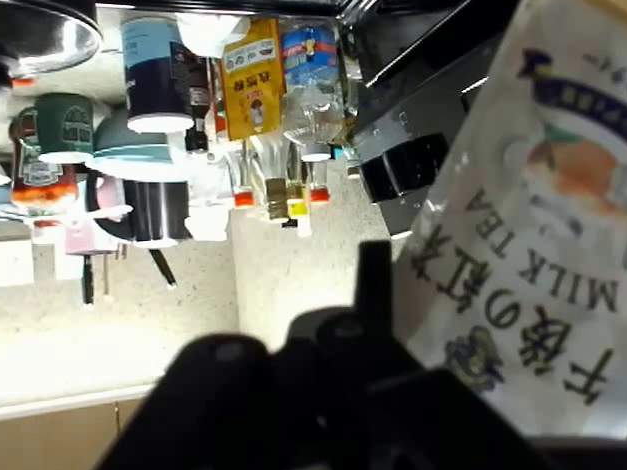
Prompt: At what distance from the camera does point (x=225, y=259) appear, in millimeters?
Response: roughly 2081 millimeters

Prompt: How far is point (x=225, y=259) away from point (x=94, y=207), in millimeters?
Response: roughly 660 millimeters

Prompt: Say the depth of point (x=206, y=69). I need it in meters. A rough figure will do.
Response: roughly 1.05 meters

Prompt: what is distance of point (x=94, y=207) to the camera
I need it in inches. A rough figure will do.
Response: roughly 57 inches

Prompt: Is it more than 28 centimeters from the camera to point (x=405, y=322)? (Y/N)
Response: N

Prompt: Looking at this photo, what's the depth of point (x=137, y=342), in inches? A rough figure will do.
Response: roughly 78 inches

